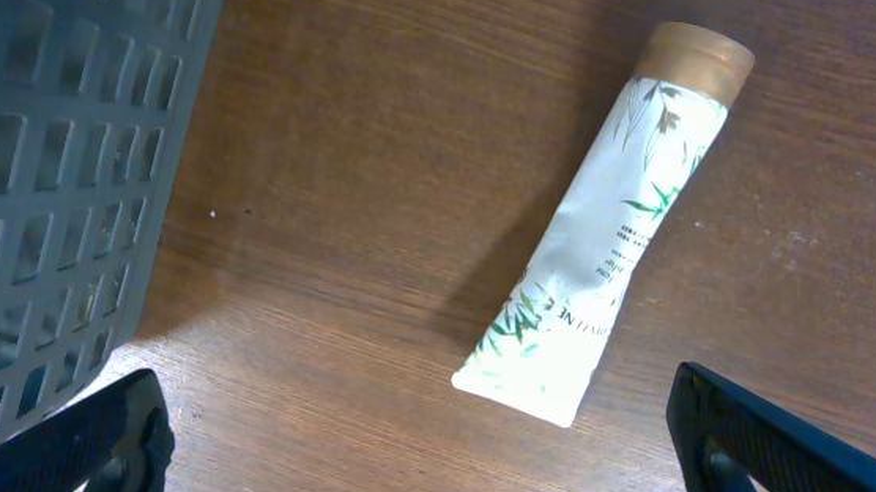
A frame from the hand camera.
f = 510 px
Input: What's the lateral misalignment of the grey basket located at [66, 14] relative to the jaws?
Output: Left 120 mm
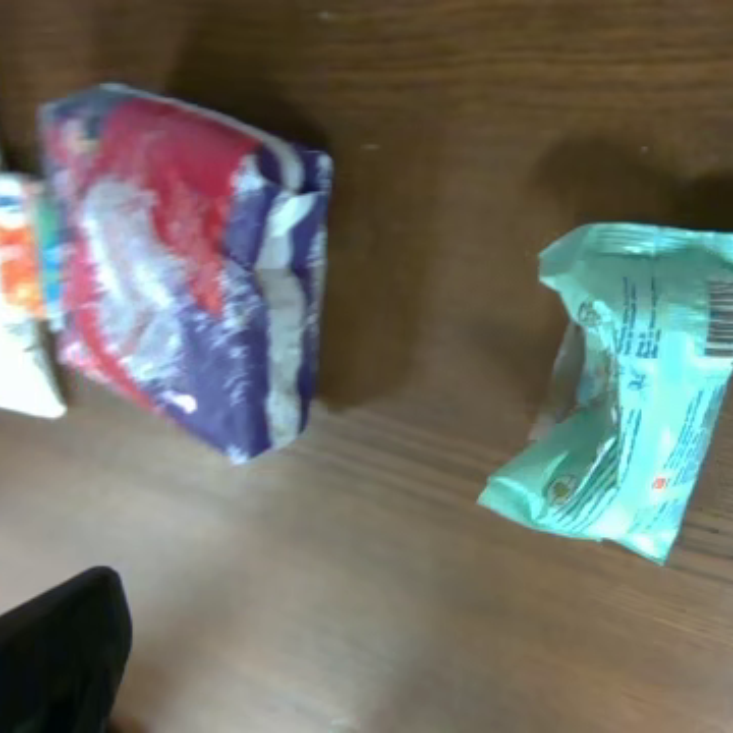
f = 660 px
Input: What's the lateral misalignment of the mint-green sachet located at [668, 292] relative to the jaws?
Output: Right 58 mm
